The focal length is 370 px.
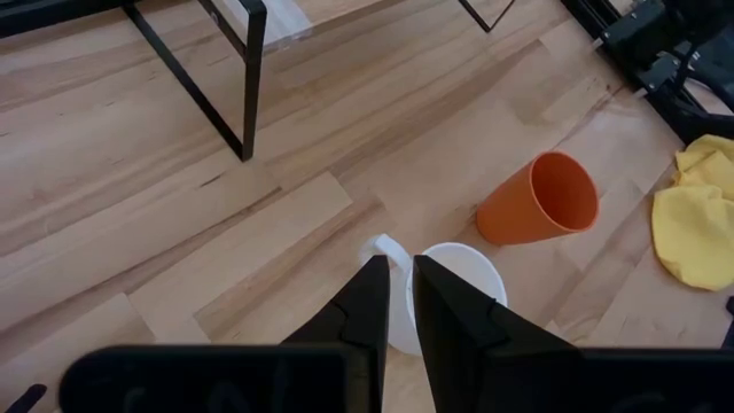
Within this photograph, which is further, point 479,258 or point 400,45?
point 400,45

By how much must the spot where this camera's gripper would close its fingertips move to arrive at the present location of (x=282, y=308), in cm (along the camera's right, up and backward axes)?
(-8.4, -6.4, -20.6)

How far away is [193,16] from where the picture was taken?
378 mm

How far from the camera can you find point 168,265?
29.9cm

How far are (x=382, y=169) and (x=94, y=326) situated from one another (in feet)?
0.92

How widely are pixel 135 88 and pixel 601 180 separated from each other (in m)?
0.56

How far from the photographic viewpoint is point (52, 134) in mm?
304

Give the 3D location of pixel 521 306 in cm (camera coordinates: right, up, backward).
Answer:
(16.0, -10.2, -38.9)

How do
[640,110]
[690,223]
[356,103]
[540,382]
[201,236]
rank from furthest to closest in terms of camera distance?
[640,110] → [690,223] → [356,103] → [201,236] → [540,382]

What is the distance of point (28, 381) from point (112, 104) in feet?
0.73

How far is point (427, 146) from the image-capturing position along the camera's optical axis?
421mm

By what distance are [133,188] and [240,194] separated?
8.5 centimetres

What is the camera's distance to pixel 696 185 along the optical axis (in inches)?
21.25

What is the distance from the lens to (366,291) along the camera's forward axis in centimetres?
8.0

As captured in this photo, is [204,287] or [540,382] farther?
[204,287]

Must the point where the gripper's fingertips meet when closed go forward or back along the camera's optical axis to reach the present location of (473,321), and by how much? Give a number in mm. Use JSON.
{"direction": "back", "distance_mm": 43}

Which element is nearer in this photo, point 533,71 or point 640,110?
point 533,71

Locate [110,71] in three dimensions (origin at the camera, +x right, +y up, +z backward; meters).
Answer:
(-0.236, 0.126, -0.334)

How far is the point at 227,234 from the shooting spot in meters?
0.32

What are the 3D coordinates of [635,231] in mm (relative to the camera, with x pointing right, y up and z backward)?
(359, -28, -495)

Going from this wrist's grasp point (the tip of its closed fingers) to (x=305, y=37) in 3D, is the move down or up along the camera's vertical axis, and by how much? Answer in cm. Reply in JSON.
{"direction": "up", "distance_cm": 13.2}

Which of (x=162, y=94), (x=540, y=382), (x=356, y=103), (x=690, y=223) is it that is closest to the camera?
(x=540, y=382)

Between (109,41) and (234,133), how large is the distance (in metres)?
0.14

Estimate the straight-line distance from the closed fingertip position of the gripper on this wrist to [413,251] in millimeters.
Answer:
263

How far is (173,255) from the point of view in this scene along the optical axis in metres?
0.30

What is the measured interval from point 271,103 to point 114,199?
6.50 inches

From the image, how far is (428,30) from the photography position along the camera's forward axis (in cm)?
48.6
